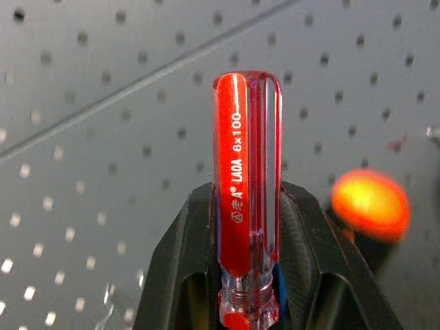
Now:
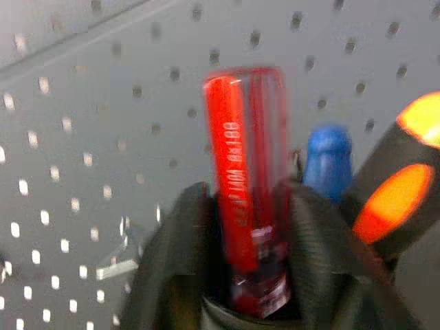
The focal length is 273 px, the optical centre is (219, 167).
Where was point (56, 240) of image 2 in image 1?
[43, 314]
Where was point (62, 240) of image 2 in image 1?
[49, 313]
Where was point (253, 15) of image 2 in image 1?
hidden
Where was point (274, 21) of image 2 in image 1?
hidden
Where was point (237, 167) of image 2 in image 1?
moved
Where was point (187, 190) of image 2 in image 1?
on the gripper
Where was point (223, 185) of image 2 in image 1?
on the gripper
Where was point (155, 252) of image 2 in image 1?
on the gripper
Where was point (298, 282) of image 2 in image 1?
on the gripper
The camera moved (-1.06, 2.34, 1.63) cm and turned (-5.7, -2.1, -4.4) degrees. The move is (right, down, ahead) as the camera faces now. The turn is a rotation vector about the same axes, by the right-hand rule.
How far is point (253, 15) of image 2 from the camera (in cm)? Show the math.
In image 1: hidden, so can't triangulate
Estimated depth ≈ 15.3 cm
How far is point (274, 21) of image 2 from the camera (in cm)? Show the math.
In image 1: hidden, so can't triangulate
Estimated depth ≈ 15.4 cm
